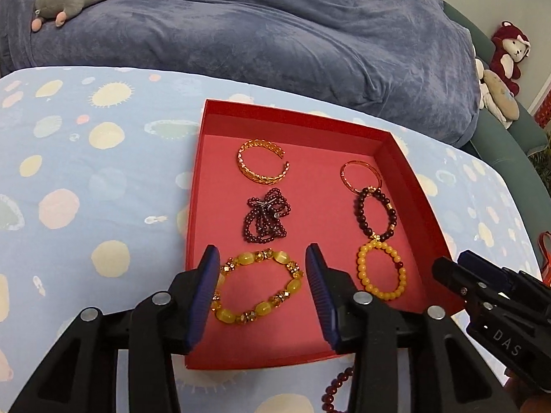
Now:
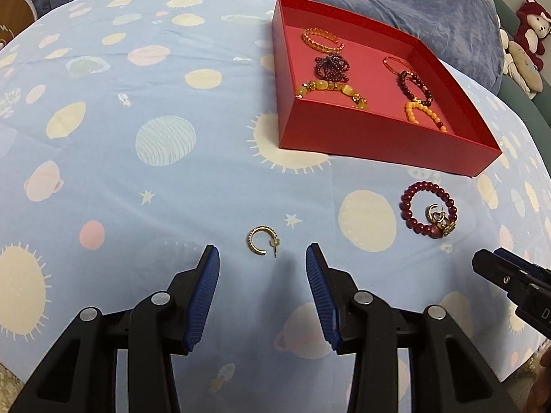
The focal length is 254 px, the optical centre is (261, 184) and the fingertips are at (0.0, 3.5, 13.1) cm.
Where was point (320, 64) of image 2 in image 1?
[251, 217]
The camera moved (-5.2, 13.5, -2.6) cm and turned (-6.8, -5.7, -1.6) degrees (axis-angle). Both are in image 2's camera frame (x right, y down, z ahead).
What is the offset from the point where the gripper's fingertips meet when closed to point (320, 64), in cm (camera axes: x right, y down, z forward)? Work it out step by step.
Match in image 1: (251, 217)
Lens distortion: too large to triangulate
Depth by eye ≈ 25.1 cm
Right of the camera ≈ 6.5 cm
Down from the camera ≈ -13.2 cm
From the fingertips = (right, down, depth) − fingertips = (6.5, -13.2, 25.1) − (0.0, 3.5, 13.1) = (6.5, -16.7, 12.0) cm
Is that point where the fingertips would close? no
